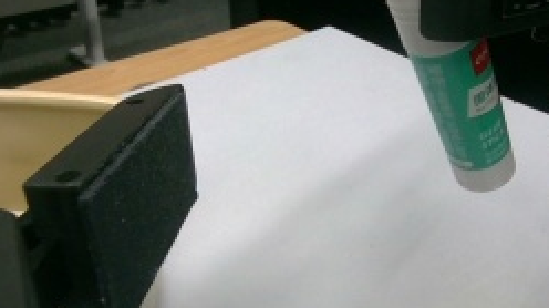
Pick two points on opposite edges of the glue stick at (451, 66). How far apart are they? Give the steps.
Real span ~ 2.4 cm
Edges: (416, 75), (487, 58)
Span in the image = sqrt((487 - 416)**2 + (75 - 58)**2) = 73 px
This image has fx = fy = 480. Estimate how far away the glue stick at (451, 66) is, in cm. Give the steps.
Depth = focal length * real span / span in the image = 480 * 2.4 / 73 = 15.8 cm
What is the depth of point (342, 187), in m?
0.350
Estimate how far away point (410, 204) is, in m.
0.341
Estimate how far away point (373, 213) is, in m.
0.328
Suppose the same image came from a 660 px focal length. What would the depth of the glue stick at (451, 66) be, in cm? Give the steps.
Depth = focal length * real span / span in the image = 660 * 2.4 / 73 = 21.7 cm
